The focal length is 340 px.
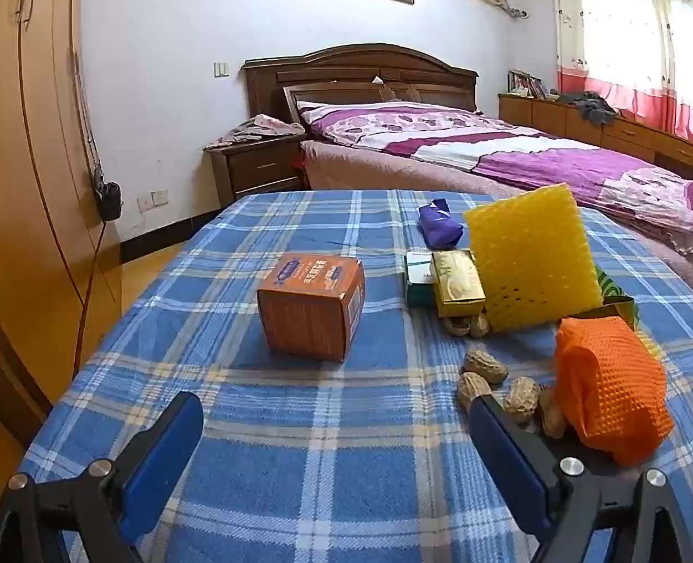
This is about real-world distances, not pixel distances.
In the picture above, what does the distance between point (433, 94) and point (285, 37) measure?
125.8 centimetres

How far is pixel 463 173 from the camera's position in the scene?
39.48 inches

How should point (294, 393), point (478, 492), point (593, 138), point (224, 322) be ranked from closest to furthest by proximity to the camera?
point (478, 492) < point (294, 393) < point (224, 322) < point (593, 138)

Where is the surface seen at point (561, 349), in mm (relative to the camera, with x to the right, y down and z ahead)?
(102, 31, 136)

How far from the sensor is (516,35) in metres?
2.684

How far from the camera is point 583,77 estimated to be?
7.476 feet

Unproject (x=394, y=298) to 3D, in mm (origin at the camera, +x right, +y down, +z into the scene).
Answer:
(34, 12, 239)

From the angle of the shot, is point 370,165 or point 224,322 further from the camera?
point 370,165

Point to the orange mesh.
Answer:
(610,389)

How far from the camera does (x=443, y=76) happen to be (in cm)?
239.0

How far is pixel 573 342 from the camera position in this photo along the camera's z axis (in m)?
0.129

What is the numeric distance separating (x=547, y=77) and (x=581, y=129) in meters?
0.841

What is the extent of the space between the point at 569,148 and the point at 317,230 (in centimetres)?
176.1

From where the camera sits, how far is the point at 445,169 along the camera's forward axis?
106.4 cm

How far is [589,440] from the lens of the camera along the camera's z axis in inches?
3.99

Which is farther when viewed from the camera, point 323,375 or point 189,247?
point 189,247

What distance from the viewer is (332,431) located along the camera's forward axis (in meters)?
0.148

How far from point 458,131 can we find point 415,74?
0.934 meters
